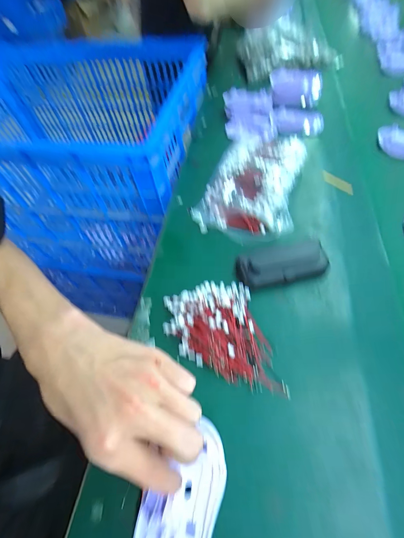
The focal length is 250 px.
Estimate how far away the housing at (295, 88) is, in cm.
51.4
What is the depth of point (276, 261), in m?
0.299
